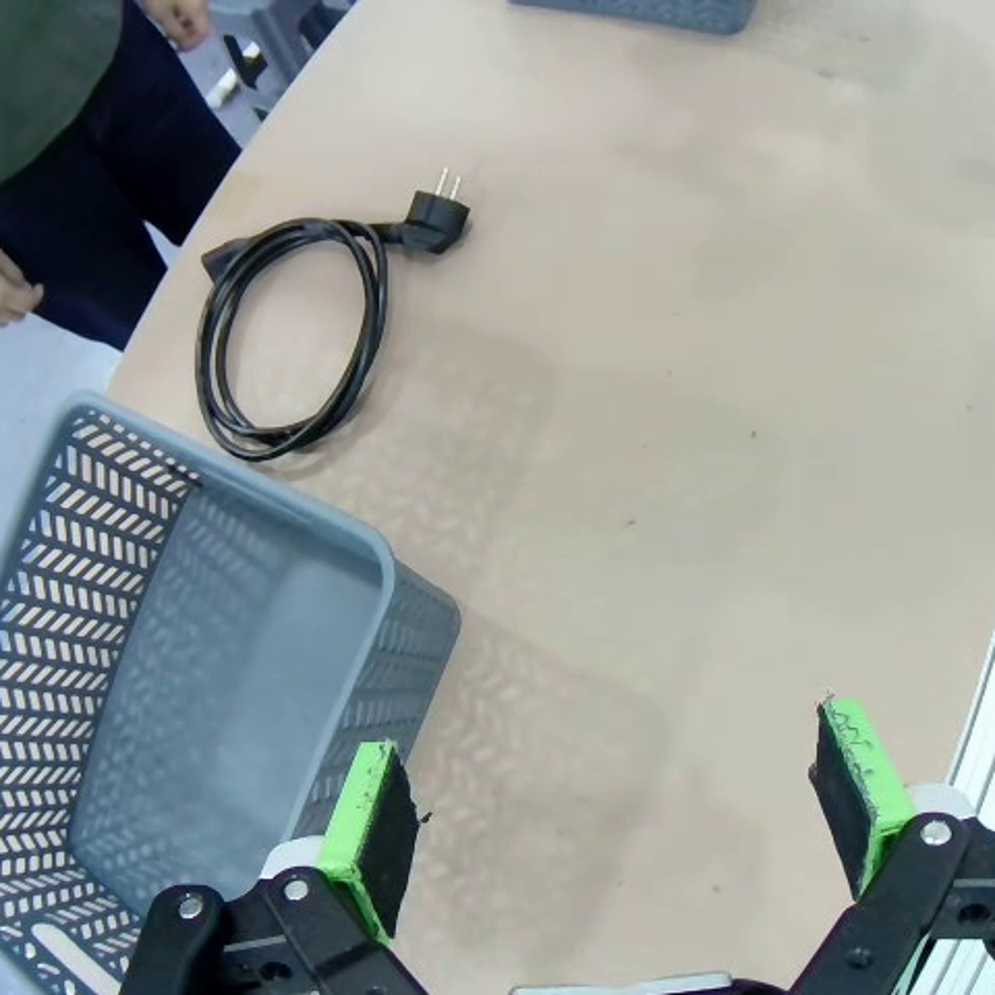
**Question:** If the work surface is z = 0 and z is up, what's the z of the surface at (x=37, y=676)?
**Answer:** It's 73 mm up.

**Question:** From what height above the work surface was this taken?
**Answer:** It's 391 mm up.

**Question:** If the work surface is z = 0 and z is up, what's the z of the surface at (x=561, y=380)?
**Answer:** It's 0 mm up.

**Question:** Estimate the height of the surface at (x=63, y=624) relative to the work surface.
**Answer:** It's 66 mm up.

